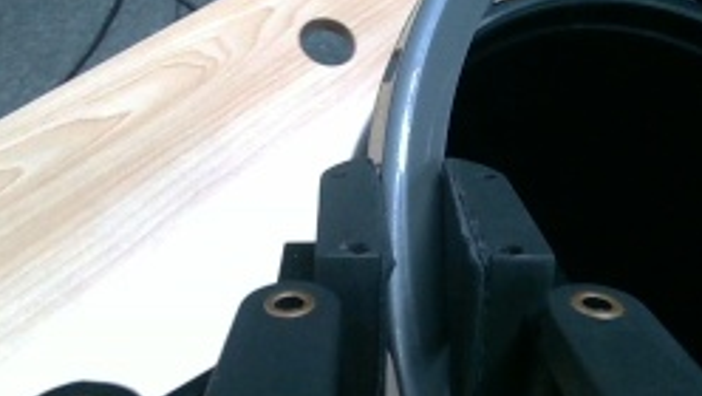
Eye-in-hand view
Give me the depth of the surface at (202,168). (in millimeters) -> 463 millimetres
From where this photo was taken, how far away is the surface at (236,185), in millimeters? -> 464 millimetres
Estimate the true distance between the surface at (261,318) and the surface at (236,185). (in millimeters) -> 399 millimetres
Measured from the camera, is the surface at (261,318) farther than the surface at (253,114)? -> no
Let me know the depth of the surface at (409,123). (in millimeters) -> 105 millimetres
